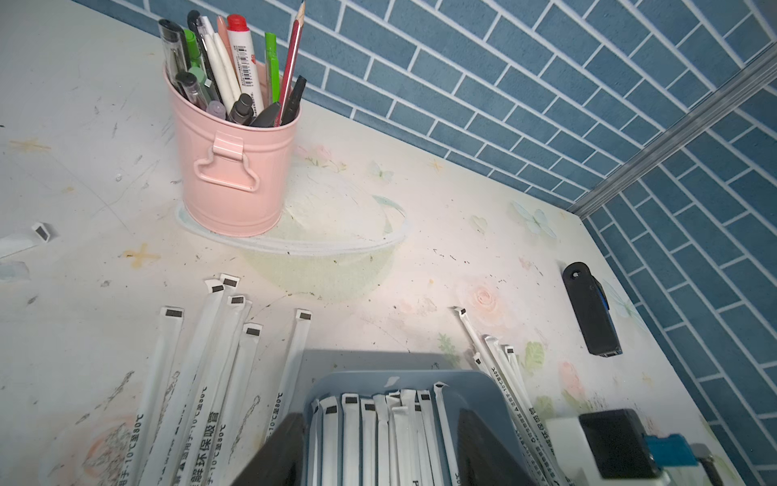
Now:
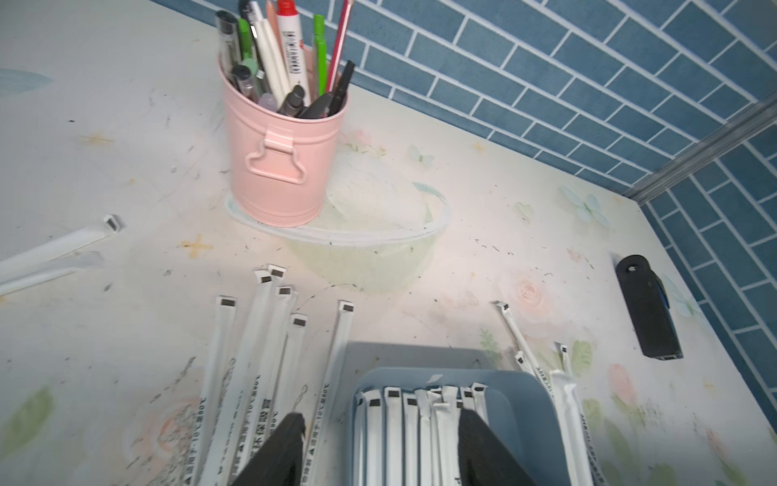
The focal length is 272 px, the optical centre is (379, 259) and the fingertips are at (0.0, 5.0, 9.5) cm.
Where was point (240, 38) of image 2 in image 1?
[186, 47]
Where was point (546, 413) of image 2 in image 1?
[501, 411]
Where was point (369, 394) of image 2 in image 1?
[325, 402]
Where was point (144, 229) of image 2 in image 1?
[80, 238]
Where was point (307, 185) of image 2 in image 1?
[260, 193]
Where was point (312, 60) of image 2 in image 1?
[265, 74]
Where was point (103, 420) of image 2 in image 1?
[16, 447]
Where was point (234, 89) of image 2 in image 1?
[181, 96]
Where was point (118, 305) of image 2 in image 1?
[44, 319]
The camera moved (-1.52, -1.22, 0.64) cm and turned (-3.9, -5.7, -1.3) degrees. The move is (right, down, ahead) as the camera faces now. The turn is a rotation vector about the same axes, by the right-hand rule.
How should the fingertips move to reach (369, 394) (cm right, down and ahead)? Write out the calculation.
In image 1: (325, 402)
Lens distortion: small
Without the rotation = (325, 402) rotated by (3.9, 5.7, 1.3) degrees = (351, 376)
Shift in x = 351 − 369 = -18 px
Pixels from centre = 351 − 379 = -28 px
Depth = (focal length × move right − pixels from centre × move ahead) ÷ shift = (272 × (-1.52) − (-28) × 0.64) ÷ (-18) = (-413.44 − (-17.92)) ÷ (-18) = -395.52 ÷ (-18) = 22.0 cm
Right of the camera ≈ -0.8 cm
Down from the camera ≈ 10.1 cm
Offset = (right, down, depth) − fingertips = (-0.8, 10.1, 22.0) − (0.0, 5.0, 9.5) = (-0.8, 5.1, 12.5) cm
Is that point where the fingertips would close? no
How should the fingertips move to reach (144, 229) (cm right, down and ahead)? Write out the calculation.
In image 1: (80, 238)
Lens distortion: small
Without the rotation = (80, 238) rotated by (3.9, 5.7, 1.3) degrees = (133, 216)
Shift in y = 216 − 229 = -13 px
Pixels from centre = 216 − 259 = -43 px
Depth = (focal length × move down − pixels from centre × move ahead) ÷ shift = (272 × (-1.22) − (-43) × 0.64) ÷ (-13) = (-331.84 − (-27.52)) ÷ (-13) = -304.32 ÷ (-13) = 23.4 cm
Right of the camera = (x − centre x) × depth ÷ focal length = (144 − 379) × 23.4 ÷ 272 = -20.2 cm
Down from the camera = (y − centre y) × depth ÷ focal length = (229 − 259) × 23.4 ÷ 272 = -2.6 cm
Offset = (right, down, depth) − fingertips = (-20.2, -2.6, 23.4) − (0.0, 5.0, 9.5) = (-20.2, -7.6, 13.9) cm
Is that point where the fingertips would close? no
